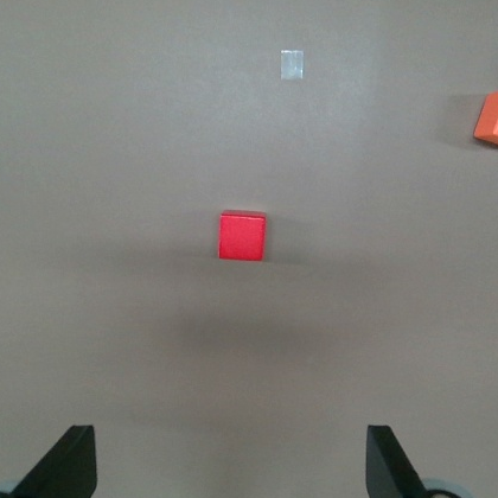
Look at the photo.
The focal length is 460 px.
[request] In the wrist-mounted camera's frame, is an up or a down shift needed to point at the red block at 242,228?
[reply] Up.
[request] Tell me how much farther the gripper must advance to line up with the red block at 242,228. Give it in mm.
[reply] That'd be 338mm.
